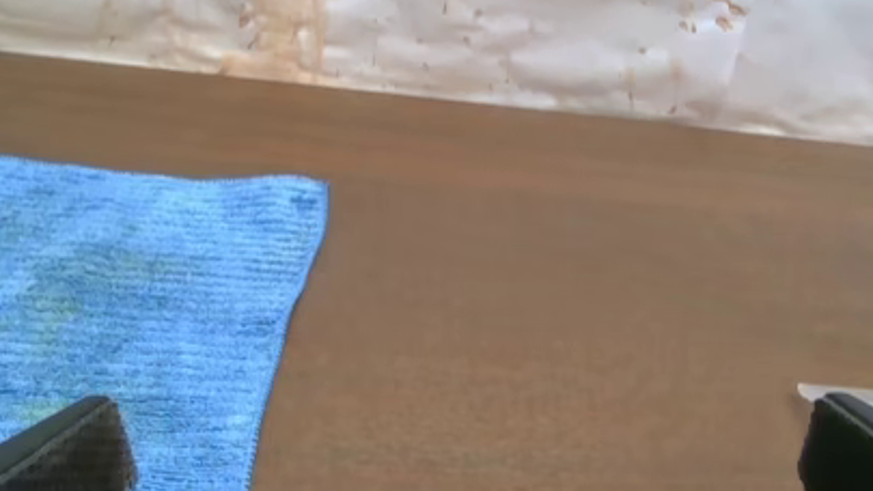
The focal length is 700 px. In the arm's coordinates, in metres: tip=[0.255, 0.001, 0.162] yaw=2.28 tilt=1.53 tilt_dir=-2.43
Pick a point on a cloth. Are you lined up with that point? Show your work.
Cloth: at (1, 285)
Where the gripper would land if lowered vertically: below the image
Gap right in the image ≈ -0.218 m
Gap up in the image ≈ 0.196 m
Image right, in the arm's axes = (cos(yaw), sin(yaw)) = (cos(2.28), sin(2.28)) = (-0.651, 0.759)
Image up, in the arm's axes = (-sin(yaw), cos(yaw)) = (-0.759, -0.651)
Move = gap right × image right + gap up × image up = -0.218 × (-0.651, 0.759) + 0.196 × (-0.759, -0.651) = (-0.007, -0.293) m
Target = tip + move = (0.255, 0.001) + (-0.007, -0.293) = (0.248, -0.292) m
Length of the move = √((-0.007)² + (-0.293)²) = 0.293 m
Lined up (within 0.02 m)? 0.293 ≥ 0.02, so no
